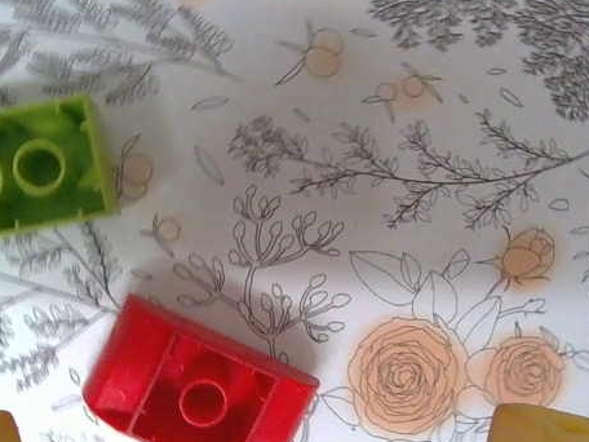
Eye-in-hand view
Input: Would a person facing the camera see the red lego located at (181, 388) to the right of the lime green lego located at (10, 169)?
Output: no
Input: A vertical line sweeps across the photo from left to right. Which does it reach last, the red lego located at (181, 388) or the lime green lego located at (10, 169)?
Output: the red lego
